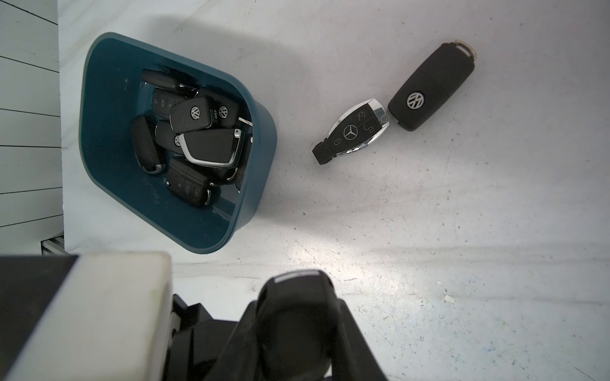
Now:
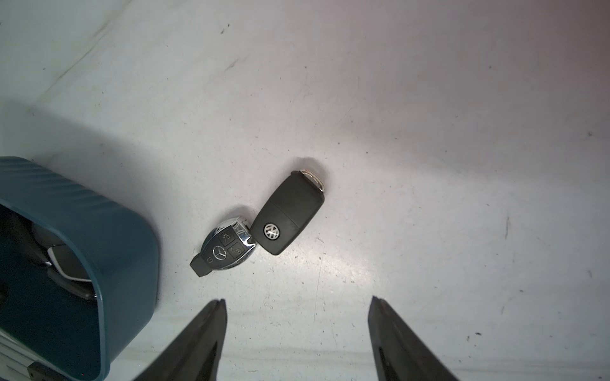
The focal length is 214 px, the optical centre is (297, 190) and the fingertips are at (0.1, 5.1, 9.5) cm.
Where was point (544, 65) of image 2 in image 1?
out of view
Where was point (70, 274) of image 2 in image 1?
[197, 158]
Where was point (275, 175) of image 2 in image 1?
[417, 57]
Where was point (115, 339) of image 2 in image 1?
[246, 203]
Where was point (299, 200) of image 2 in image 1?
[449, 68]
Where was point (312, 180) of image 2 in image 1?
[463, 50]
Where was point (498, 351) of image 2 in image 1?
out of view
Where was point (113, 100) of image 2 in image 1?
[263, 6]
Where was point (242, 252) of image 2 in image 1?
[375, 130]
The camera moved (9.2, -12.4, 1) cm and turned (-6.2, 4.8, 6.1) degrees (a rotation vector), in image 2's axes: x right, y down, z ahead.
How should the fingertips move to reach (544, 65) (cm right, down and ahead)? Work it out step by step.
In image 1: out of view, so can't triangulate
Depth by eye ≈ 11.4 cm
Right of the camera ≈ 13.2 cm
Down from the camera ≈ -6.2 cm
Offset = (right, down, depth) − fingertips = (13.2, -6.2, 11.4) − (0.1, 5.1, 9.5) = (13.1, -11.3, 1.9) cm
Between the fingers? no
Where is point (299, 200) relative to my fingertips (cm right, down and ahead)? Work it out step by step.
In image 1: (449, 68)
Lens distortion: small
Corrected for the turn = (449, 68) rotated by (6.2, -4.8, -6.1) degrees = (418, 28)
Shift in y = 28 − 200 = -172 px
Pixels from centre = 28 − 190 = -162 px
Depth = (focal length × move down − pixels from centre × move ahead) ÷ shift = (214 × (-12.4) − (-162) × 1) ÷ (-172) = (-2653.6 − (-162)) ÷ (-172) = -2491.6 ÷ (-172) = 14.5 cm
Right of the camera = (x − centre x) × depth ÷ focal length = (299 − 297) × 14.5 ÷ 214 = 0.1 cm
Down from the camera = (y − centre y) × depth ÷ focal length = (200 − 190) × 14.5 ÷ 214 = 0.7 cm
Offset = (right, down, depth) − fingertips = (0.1, 0.7, 14.5) − (0.1, 5.1, 9.5) = (0.0, -4.4, 5.0) cm
Between the fingers? no
